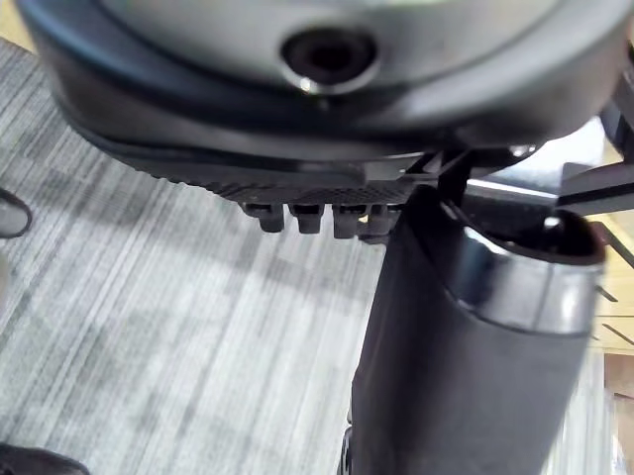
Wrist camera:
Which sits in front relative to the camera, the spot at pixel (170, 289) or the spot at pixel (517, 233)?
Answer:
the spot at pixel (517, 233)
Along the optical axis, what's the offset from the spot at pixel (591, 325) to the spot at pixel (272, 363)? A rough figure will do.
Answer:
about 59cm
In this picture, how far from the camera is the spot at pixel (504, 331)? A rough figure will do.
Answer:
about 5cm
how far is the spot at pixel (504, 331) from the spot at pixel (272, 363) in real life
A rough figure will do.
Answer:
about 65cm
Check whether the distance from the camera to the spot at pixel (267, 342) exceeds 50cm.
Answer:
yes
Find the distance between the spot at pixel (164, 27) and the spot at pixel (591, 325). A rough figure will do.
Answer:
about 8cm
Estimate the camera's range to the spot at pixel (164, 27). A rough figure will do.
Answer:
about 4cm
Give me the direct distance from the spot at pixel (517, 233) to the spot at pixel (170, 289). A rough figure will do.
Answer:
about 59cm
